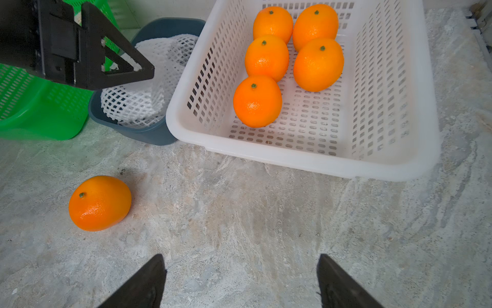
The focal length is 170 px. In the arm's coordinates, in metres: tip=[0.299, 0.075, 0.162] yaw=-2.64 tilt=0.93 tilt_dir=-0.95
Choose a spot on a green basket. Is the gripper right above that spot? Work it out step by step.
Green basket: at (43, 107)
Spot straight below the gripper: (256, 257)
Error right in the image ≈ -0.340 m
Error up in the image ≈ 0.205 m
Image right, in the arm's axes = (cos(yaw), sin(yaw)) = (cos(-2.64), sin(-2.64)) = (-0.877, -0.481)
Image up, in the arm's axes = (-sin(yaw), cos(yaw)) = (0.481, -0.877)
Move = error right · image right + error up · image up = -0.340 · (-0.877, -0.481) + 0.205 · (0.481, -0.877) = (0.397, -0.016) m
Goal = tip + move = (0.299, 0.075) + (0.397, -0.016) = (0.696, 0.059) m
Length of the move = √(0.397² + (-0.016)²) = 0.397 m
Lined up (within 0.02 m)? 0.397 ≥ 0.02, so no
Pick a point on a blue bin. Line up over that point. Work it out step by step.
Blue bin: at (156, 135)
Spot straight below the gripper: (256, 257)
Error right in the image ≈ -0.151 m
Error up in the image ≈ 0.161 m
Image right, in the arm's axes = (cos(yaw), sin(yaw)) = (cos(-2.64), sin(-2.64)) = (-0.877, -0.481)
Image up, in the arm's axes = (-sin(yaw), cos(yaw)) = (0.481, -0.877)
Move = error right · image right + error up · image up = -0.151 · (-0.877, -0.481) + 0.161 · (0.481, -0.877) = (0.210, -0.069) m
Goal = tip + move = (0.299, 0.075) + (0.210, -0.069) = (0.509, 0.006) m
Length of the move = √(0.210² + (-0.069)²) = 0.221 m
Lined up before moving (within 0.02 m)? 0.221 ≥ 0.02, so no
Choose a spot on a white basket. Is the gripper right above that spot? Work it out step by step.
White basket: at (362, 128)
Spot straight below the gripper: (256, 257)
Error right in the image ≈ 0.153 m
Error up in the image ≈ 0.148 m
Image right, in the arm's axes = (cos(yaw), sin(yaw)) = (cos(-2.64), sin(-2.64)) = (-0.877, -0.481)
Image up, in the arm's axes = (-sin(yaw), cos(yaw)) = (0.481, -0.877)
Move = error right · image right + error up · image up = 0.153 · (-0.877, -0.481) + 0.148 · (0.481, -0.877) = (-0.063, -0.203) m
Goal = tip + move = (0.299, 0.075) + (-0.063, -0.203) = (0.236, -0.128) m
Length of the move = √((-0.063)² + (-0.203)²) = 0.213 m
Lined up (within 0.02 m)? 0.213 ≥ 0.02, so no
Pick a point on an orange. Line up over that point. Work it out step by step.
Orange: at (100, 203)
Spot straight below the gripper: (256, 257)
Error right in the image ≈ -0.210 m
Error up in the image ≈ 0.060 m
Image right, in the arm's axes = (cos(yaw), sin(yaw)) = (cos(-2.64), sin(-2.64)) = (-0.877, -0.481)
Image up, in the arm's axes = (-sin(yaw), cos(yaw)) = (0.481, -0.877)
Move = error right · image right + error up · image up = -0.210 · (-0.877, -0.481) + 0.060 · (0.481, -0.877) = (0.213, 0.048) m
Goal = tip + move = (0.299, 0.075) + (0.213, 0.048) = (0.512, 0.123) m
Length of the move = √(0.213² + 0.048²) = 0.218 m
Lined up before moving (within 0.02 m)? 0.218 ≥ 0.02, so no
